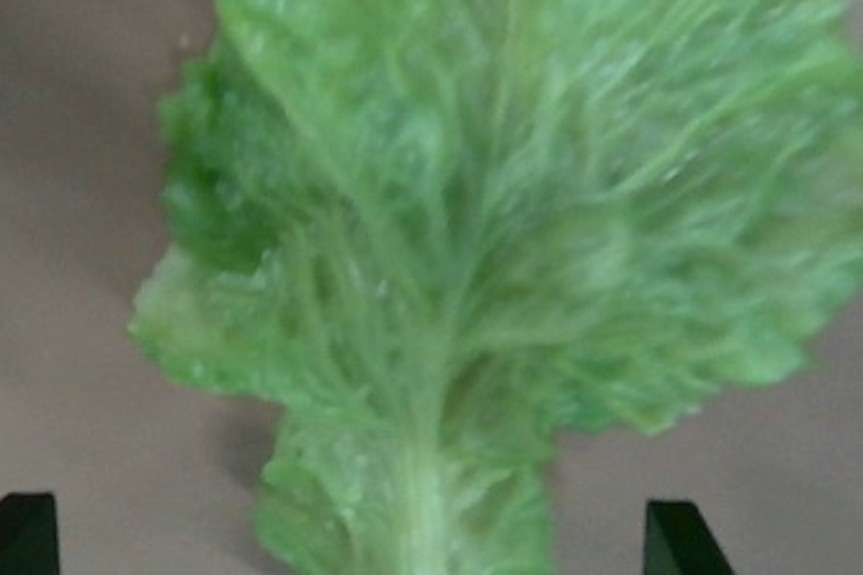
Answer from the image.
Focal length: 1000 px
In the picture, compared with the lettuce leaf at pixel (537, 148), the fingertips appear lower.
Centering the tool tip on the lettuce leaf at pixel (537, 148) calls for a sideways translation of 3 centimeters right.
